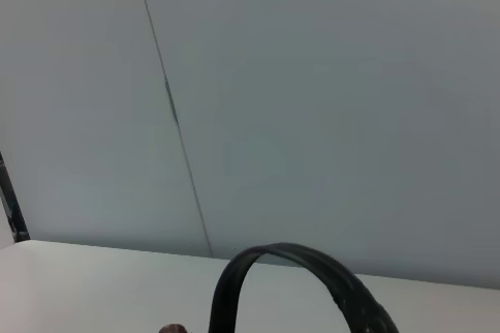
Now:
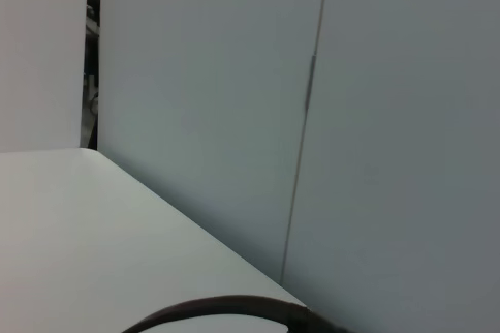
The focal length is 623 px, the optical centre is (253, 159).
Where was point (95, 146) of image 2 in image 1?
[27, 237]
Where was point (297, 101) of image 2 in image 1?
[168, 120]
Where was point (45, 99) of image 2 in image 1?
out of view
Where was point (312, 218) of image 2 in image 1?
[213, 198]
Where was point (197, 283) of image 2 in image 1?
[149, 281]
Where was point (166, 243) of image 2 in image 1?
[115, 270]
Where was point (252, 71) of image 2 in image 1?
[128, 114]
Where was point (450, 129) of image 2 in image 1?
[269, 89]
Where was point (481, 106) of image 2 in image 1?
[278, 65]
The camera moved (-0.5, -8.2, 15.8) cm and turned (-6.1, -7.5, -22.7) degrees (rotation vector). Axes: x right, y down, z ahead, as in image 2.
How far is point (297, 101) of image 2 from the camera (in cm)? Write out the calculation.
Match in image 1: (168, 120)
Lens distortion: small
With the camera's turn undone = (168, 120) rotated by (6.1, 7.5, 22.7) degrees = (282, 41)
Disparity in y = 41 − 101 = -60 px
Pixels from centre = 41 − 159 = -118 px
Depth = (focal length × move down − pixels from centre × move ahead) ÷ disparity = (623 × (-8.2) − (-118) × 15.8) ÷ (-60) = (-5108.6 − (-1864.4)) ÷ (-60) = -3244.2 ÷ (-60) = 54.1 cm
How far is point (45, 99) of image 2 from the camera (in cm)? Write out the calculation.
Match in image 1: out of view, so can't triangulate
Estimated depth ≈ 79.0 cm
